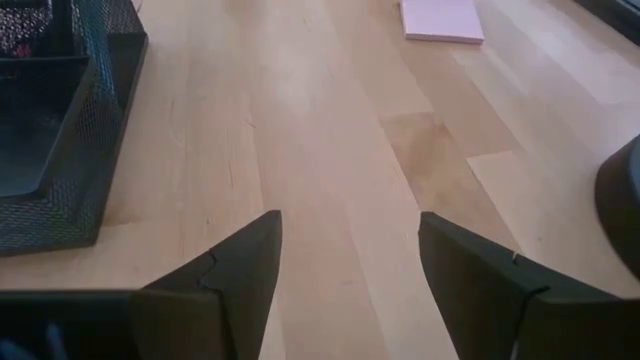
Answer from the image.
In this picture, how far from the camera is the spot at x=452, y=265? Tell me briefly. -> It's about 82 millimetres away.
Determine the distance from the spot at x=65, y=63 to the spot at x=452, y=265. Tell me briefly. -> Straight line: 231 millimetres.
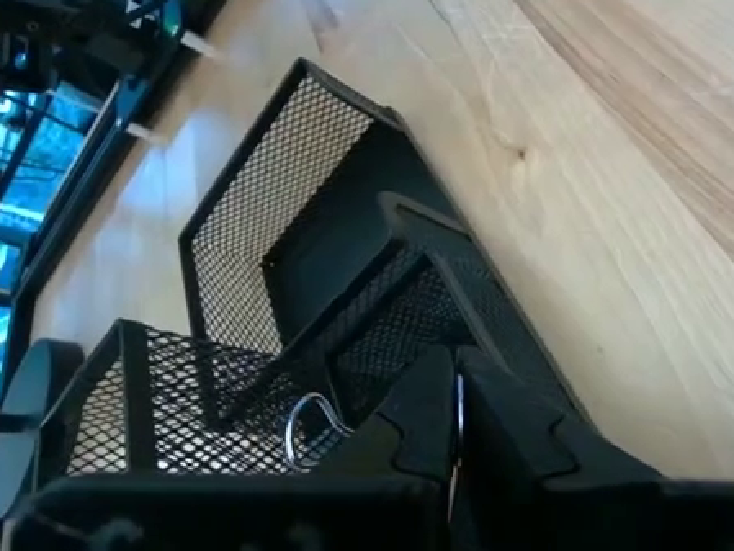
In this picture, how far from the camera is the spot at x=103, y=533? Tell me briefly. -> It's about 37 millimetres away.
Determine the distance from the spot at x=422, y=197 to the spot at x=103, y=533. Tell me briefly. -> Straight line: 194 millimetres.
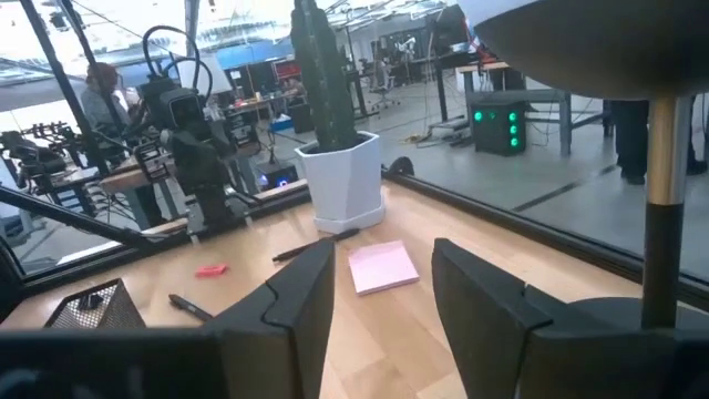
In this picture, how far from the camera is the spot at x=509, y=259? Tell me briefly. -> It's about 414 millimetres away.
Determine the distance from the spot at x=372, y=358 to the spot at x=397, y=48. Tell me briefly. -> Straight line: 4772 millimetres.
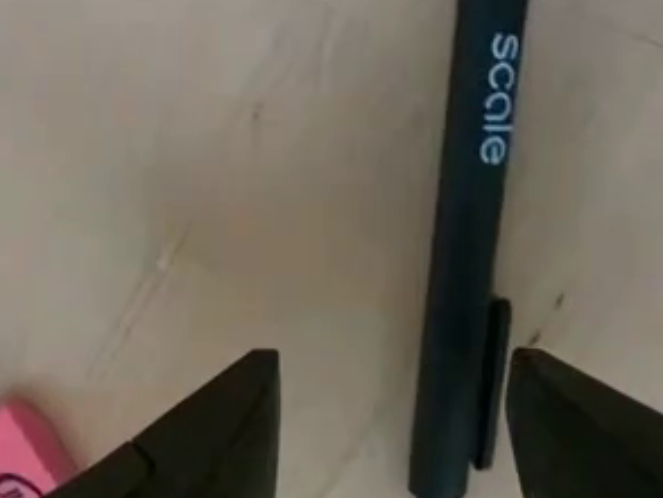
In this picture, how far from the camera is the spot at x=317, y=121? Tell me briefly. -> It's about 120 millimetres away.
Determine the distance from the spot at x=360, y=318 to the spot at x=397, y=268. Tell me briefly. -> Straight line: 11 millimetres.
